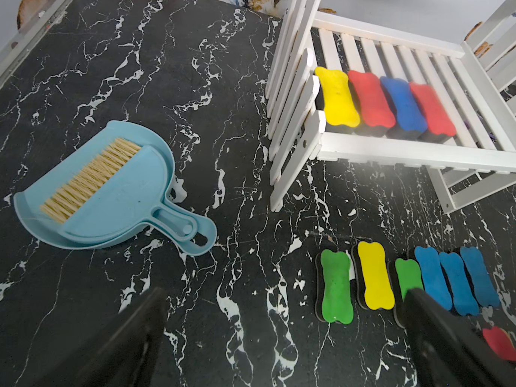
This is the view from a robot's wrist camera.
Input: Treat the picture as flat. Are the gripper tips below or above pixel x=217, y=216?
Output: below
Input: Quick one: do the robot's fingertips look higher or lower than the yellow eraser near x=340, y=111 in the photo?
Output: lower
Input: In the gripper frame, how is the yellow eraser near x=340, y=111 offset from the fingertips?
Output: right by 5 cm, up by 2 cm, forward by 17 cm
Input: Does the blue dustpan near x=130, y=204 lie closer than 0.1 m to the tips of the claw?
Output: no
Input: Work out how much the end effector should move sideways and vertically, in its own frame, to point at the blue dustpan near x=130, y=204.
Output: left by 17 cm, down by 8 cm
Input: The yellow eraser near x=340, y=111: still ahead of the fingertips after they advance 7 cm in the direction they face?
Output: yes
